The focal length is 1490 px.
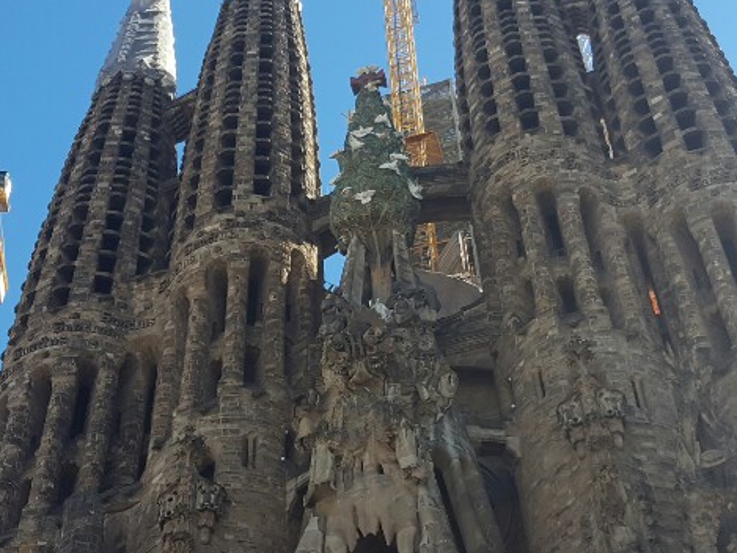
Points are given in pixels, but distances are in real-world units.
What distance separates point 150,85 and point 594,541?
2219 centimetres

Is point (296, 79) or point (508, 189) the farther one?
point (296, 79)

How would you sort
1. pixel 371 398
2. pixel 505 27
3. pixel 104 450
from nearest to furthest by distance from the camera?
pixel 371 398 → pixel 104 450 → pixel 505 27

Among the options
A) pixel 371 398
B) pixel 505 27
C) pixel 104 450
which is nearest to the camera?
pixel 371 398

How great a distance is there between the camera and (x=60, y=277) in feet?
109

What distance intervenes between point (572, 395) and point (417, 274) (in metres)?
6.33

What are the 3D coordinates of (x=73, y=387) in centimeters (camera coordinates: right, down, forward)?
(-593, 223, 3032)

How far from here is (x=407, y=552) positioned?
21.9 m

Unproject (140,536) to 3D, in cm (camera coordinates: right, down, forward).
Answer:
(-405, 464, 2675)

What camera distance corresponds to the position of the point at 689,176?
1152 inches

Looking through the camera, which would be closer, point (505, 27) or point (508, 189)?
point (508, 189)

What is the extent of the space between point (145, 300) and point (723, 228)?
41.0ft

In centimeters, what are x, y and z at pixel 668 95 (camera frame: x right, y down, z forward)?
(649, -393, 3195)

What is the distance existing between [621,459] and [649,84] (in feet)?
39.3

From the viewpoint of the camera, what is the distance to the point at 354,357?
24.9 m

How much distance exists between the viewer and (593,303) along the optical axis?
27.1m

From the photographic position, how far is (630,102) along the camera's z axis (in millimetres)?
32920

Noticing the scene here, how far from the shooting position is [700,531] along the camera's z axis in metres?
21.3

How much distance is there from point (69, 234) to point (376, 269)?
879 centimetres

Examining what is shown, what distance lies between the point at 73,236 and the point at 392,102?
20808 mm

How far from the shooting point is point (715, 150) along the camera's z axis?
1163 inches

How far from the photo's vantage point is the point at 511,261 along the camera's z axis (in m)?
29.4

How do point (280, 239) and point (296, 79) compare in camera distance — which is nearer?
point (280, 239)
